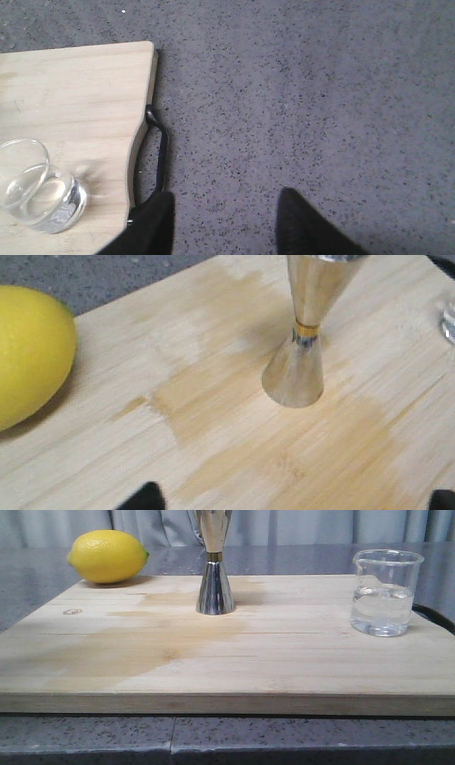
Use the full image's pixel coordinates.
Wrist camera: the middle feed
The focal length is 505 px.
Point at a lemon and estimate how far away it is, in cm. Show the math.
Pixel: (11, 356)
Endpoints: (24, 287), (24, 419)
Span in the image = 419 - 287 = 132 px
Physical span ≈ 6.8 cm
Depth = focal length * physical span / span in the image = 505 * 6.8 / 132 = 26.0 cm
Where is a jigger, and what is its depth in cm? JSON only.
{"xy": [311, 302], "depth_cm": 26.2}
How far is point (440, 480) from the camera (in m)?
0.30
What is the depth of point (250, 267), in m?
0.40
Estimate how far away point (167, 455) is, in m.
0.28
